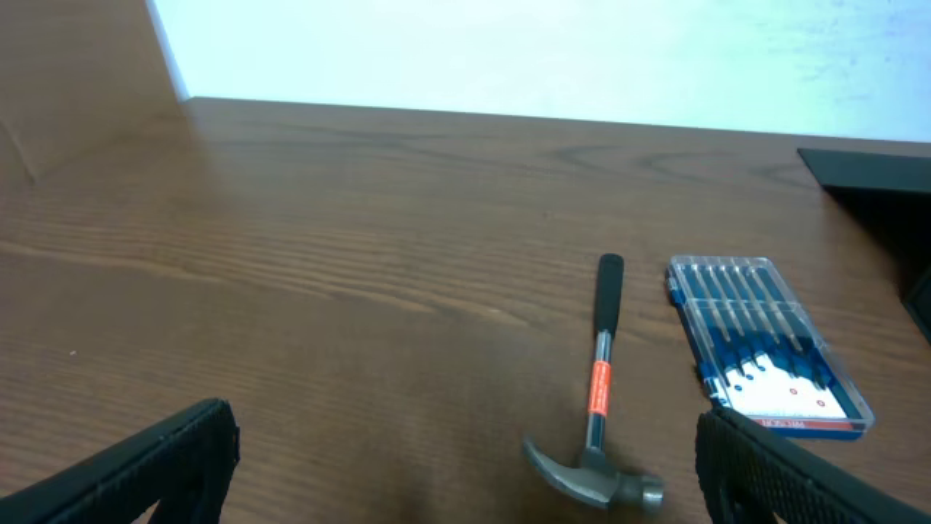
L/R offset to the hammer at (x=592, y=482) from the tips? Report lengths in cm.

Estimate: 6 cm right.

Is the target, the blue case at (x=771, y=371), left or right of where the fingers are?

Pretty sure it's right.

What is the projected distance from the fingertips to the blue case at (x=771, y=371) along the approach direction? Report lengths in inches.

Estimated 6 in.

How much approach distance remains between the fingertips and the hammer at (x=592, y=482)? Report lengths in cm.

Around 8 cm forward.

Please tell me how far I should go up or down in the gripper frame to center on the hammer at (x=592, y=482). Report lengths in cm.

The gripper should go 11 cm down.

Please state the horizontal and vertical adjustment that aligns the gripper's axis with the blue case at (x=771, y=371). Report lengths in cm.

You'd move 17 cm right and 10 cm down.

